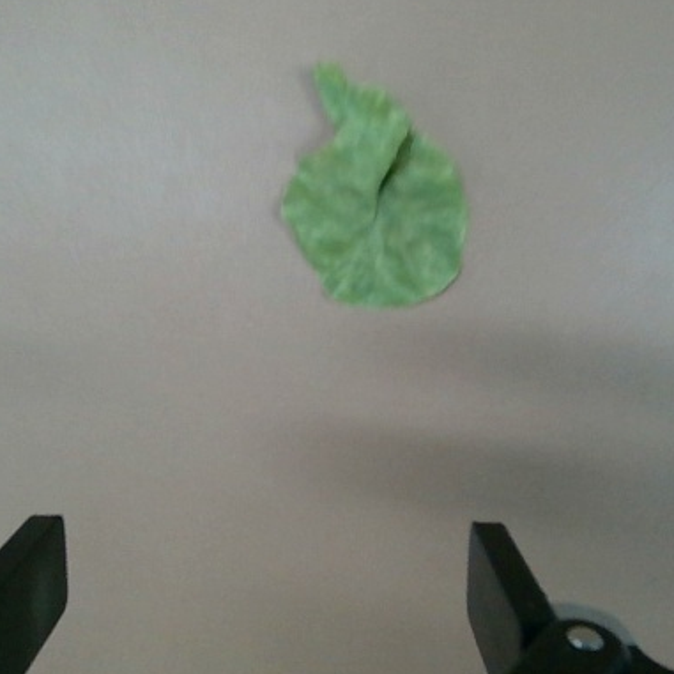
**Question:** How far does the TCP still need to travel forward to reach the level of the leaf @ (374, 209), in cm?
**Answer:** 25.6

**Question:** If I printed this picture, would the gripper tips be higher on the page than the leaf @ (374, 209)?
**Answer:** no

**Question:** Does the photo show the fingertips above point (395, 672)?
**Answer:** yes

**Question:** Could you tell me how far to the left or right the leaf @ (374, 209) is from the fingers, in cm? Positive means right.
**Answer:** 4.7

